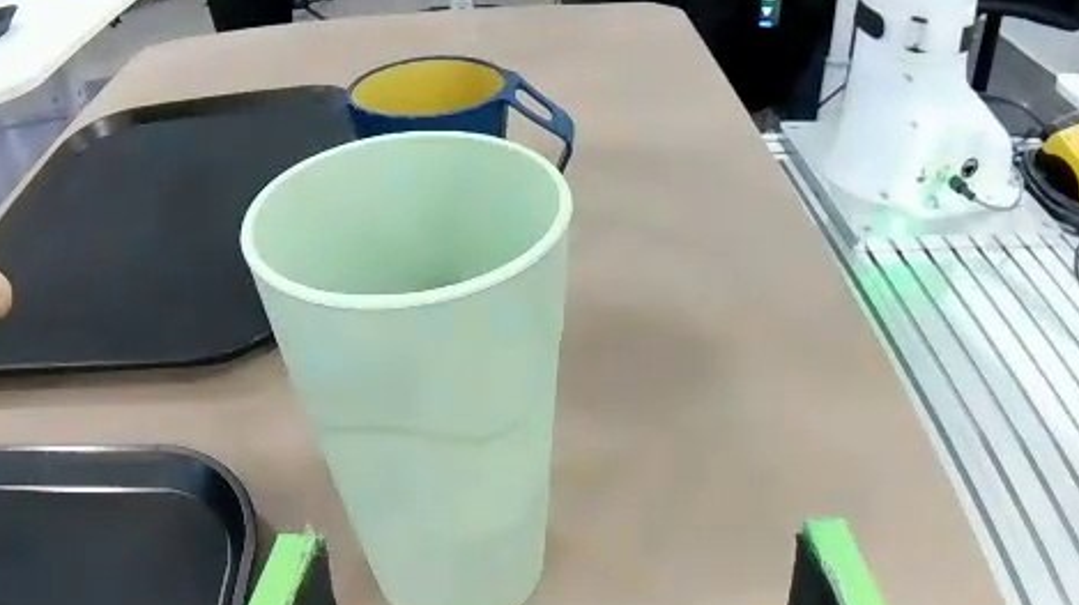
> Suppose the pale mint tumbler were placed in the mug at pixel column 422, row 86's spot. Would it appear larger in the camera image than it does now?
no
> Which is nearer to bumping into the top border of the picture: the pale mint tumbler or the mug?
the mug
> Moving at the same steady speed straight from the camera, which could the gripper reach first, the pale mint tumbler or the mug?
the pale mint tumbler
